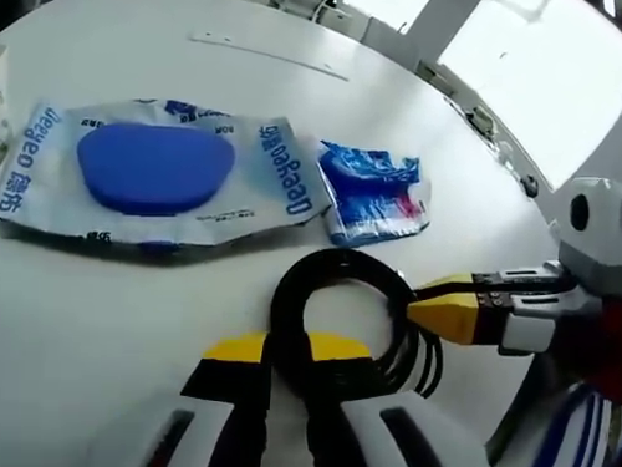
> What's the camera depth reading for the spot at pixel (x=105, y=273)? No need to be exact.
Roughly 10 cm
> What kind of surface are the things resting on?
They are resting on a smooth white tabletop.
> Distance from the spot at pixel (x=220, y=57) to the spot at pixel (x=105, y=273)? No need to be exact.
Roughly 30 cm
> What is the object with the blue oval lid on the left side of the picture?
It looks like a pack of wet wipes with a blue plastic lid.
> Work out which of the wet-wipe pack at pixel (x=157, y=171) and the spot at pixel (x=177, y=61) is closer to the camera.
The wet-wipe pack at pixel (x=157, y=171)
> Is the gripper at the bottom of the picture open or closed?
Its yellow-tipped fingers look closed, or nearly so, around part of a black coil.
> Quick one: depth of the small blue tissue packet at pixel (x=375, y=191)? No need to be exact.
Roughly 22 cm
